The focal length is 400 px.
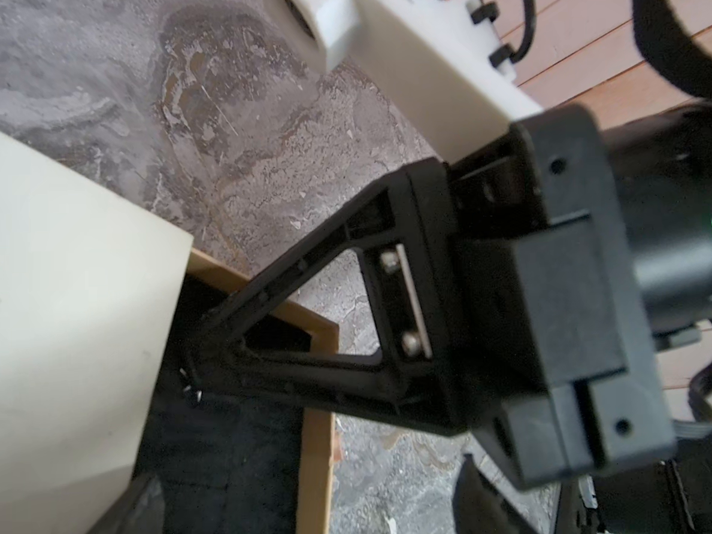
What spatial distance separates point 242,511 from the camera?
135 millimetres

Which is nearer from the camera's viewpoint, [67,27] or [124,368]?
[124,368]

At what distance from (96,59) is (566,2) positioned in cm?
61.1

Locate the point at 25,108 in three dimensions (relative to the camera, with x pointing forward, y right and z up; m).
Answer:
(0.117, -0.107, 0.048)

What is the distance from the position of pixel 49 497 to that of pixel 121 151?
0.357 feet

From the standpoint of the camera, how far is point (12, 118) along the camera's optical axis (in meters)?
0.113

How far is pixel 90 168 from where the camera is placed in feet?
0.423

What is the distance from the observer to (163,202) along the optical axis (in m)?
0.148

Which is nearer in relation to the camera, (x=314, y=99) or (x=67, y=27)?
(x=67, y=27)

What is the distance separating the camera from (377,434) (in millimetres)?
211

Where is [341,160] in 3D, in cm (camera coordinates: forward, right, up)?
(25.2, -1.1, 6.3)

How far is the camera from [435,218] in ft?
0.311

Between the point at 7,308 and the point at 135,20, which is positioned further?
the point at 135,20

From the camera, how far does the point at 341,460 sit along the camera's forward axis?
0.617 ft

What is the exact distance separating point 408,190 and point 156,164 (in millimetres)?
107

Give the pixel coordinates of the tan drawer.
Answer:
(320,448)

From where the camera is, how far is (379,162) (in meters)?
0.289

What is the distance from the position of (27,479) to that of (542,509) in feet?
1.220
